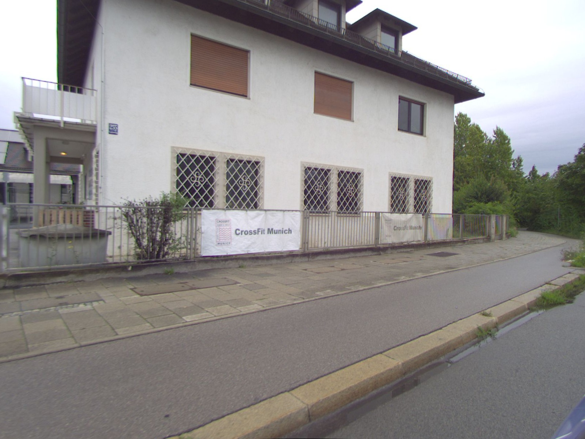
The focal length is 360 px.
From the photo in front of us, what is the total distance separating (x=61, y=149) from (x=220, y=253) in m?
9.68

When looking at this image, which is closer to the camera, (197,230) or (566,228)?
(197,230)

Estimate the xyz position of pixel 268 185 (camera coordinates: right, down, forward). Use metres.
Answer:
(-0.73, -1.01, 11.15)

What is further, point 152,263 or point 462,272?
point 462,272

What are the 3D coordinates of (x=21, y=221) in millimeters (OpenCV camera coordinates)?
(-4044, 34, 5562)

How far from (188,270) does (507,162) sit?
52.6 m

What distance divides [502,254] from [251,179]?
7.90 metres

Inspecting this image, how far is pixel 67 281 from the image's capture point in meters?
5.76

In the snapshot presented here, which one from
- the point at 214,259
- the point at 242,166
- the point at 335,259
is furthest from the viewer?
the point at 242,166

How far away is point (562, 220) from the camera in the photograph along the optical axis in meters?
39.3

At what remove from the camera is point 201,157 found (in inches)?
391

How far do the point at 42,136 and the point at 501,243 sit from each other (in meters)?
16.3

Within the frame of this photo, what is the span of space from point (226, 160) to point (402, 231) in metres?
5.81

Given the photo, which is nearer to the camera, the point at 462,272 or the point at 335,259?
the point at 462,272

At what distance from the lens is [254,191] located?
10766 millimetres

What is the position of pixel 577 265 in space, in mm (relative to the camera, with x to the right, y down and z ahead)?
(7715, 1206, 9582)

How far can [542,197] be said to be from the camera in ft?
166

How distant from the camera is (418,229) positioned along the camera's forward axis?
479 inches

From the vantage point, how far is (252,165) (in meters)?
11.0

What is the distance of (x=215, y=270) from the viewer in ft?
23.6

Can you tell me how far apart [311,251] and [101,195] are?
18.6 ft

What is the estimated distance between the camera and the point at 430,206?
15381mm

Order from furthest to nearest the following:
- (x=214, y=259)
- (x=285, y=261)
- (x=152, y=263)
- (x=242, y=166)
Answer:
(x=242, y=166) → (x=285, y=261) → (x=214, y=259) → (x=152, y=263)
